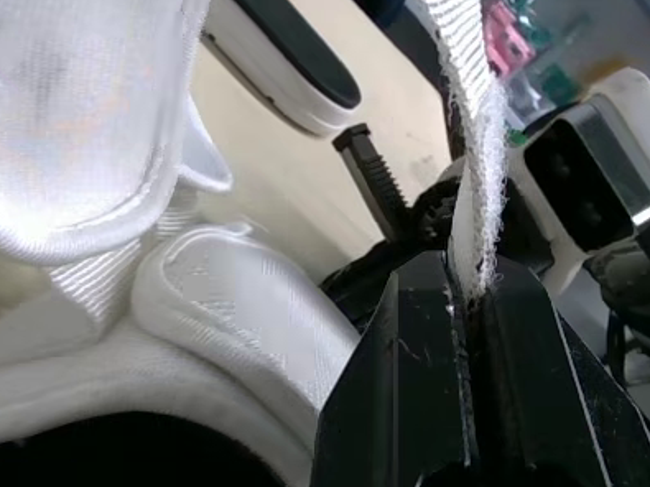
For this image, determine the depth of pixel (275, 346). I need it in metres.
0.109 metres

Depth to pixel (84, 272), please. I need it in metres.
0.108 metres

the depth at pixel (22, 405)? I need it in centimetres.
9.3 centimetres

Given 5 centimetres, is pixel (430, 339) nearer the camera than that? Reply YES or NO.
NO

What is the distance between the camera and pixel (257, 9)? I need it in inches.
14.5 inches

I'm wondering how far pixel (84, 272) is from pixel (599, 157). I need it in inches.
5.5 inches

